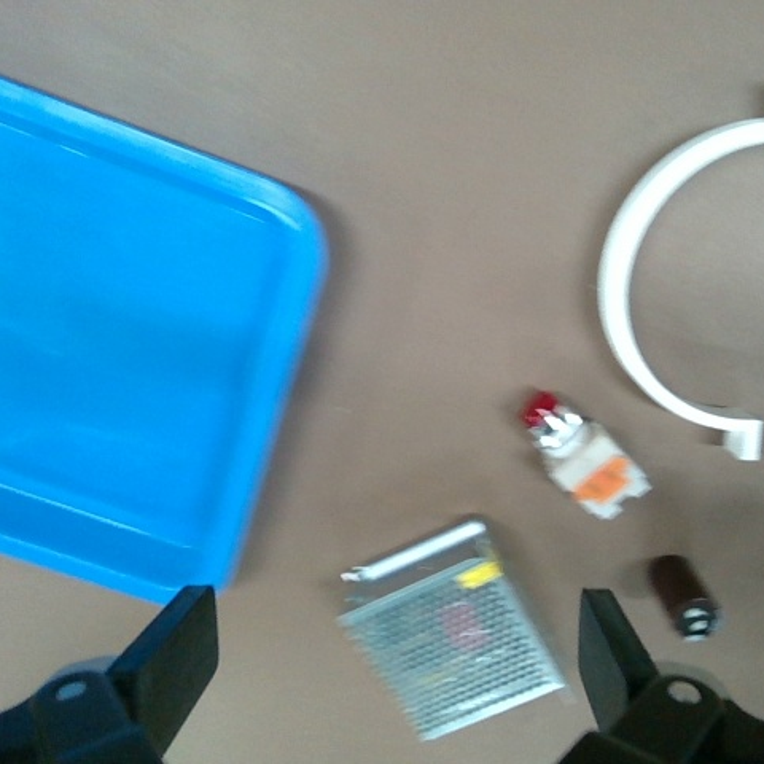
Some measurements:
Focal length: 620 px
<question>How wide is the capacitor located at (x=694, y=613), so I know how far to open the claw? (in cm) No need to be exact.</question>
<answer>Approx. 3 centimeters.</answer>
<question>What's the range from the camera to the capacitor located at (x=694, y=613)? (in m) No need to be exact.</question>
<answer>Approx. 0.35 meters.</answer>
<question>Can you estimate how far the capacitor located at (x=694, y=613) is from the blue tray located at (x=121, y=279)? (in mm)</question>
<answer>Approx. 379 millimeters.</answer>
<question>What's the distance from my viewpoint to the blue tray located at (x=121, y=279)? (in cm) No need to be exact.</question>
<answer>Approx. 35 centimeters.</answer>
